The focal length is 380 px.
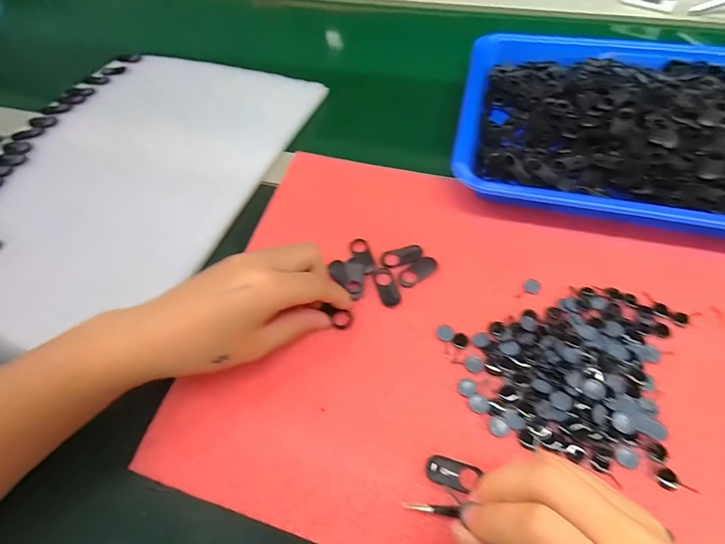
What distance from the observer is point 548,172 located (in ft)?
0.998

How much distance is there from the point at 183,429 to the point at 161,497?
39 millimetres

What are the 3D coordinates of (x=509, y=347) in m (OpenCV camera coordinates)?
(0.091, 0.047, 0.236)

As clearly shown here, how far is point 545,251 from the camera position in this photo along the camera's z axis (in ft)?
0.905

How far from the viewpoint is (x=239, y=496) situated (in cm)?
20.8

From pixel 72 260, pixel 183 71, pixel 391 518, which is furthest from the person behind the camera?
pixel 183 71

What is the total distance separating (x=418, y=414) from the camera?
22.4 cm

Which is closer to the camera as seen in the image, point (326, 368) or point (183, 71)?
point (326, 368)

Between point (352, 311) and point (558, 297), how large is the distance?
0.137 metres

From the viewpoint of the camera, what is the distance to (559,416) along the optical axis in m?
0.214

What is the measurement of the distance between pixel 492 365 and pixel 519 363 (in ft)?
0.051

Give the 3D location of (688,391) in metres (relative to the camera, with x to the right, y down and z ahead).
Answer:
(0.188, 0.069, 0.220)

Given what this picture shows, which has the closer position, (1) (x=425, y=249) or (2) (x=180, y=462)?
(2) (x=180, y=462)

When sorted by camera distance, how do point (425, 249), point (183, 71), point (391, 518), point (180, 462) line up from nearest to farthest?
point (391, 518) < point (180, 462) < point (425, 249) < point (183, 71)

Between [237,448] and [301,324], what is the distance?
80 millimetres

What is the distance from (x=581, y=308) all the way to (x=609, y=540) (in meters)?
0.150

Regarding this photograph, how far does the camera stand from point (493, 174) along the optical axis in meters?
0.307

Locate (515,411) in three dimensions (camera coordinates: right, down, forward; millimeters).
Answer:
(88, 80, 219)

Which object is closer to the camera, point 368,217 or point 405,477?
point 405,477

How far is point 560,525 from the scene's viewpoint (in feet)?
0.426

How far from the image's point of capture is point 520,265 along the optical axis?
26.9 cm

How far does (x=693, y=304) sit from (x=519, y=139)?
0.182 metres

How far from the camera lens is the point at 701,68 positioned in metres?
0.373
